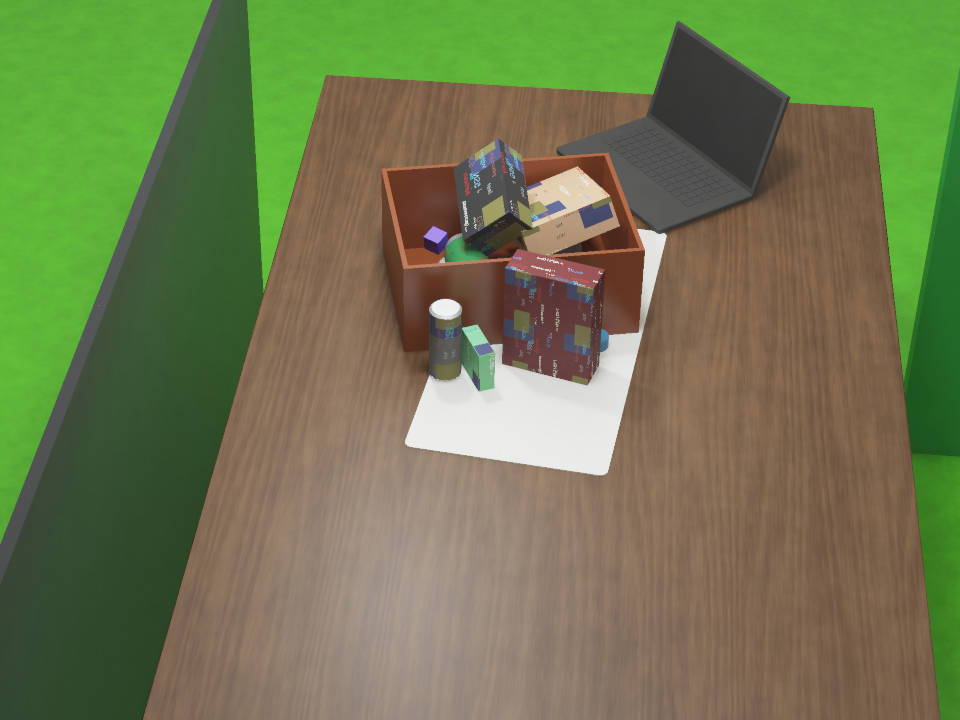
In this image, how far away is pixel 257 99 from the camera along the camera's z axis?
5833 millimetres

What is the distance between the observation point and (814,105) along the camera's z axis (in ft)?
13.821

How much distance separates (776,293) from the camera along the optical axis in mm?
3713

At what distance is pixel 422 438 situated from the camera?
3.385 meters

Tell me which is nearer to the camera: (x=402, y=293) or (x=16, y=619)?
(x=16, y=619)

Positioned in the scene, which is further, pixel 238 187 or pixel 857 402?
pixel 238 187

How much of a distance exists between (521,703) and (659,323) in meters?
0.911

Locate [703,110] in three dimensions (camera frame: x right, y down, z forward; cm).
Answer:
(42.0, -46.9, 401.4)

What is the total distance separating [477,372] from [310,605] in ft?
1.824

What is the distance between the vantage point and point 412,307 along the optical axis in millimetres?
3506

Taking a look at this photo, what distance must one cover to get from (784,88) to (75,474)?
3315mm

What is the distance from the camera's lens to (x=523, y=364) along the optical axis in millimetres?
3521

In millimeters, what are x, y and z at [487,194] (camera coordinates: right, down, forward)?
(12, -275, 3555)

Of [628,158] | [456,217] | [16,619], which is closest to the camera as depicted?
[16,619]

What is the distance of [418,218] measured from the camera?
3755mm

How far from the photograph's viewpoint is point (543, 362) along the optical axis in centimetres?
350.3

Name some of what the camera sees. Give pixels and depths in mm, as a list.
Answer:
- can [445,339]: 3442 mm

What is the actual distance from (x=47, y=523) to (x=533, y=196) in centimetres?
112.6
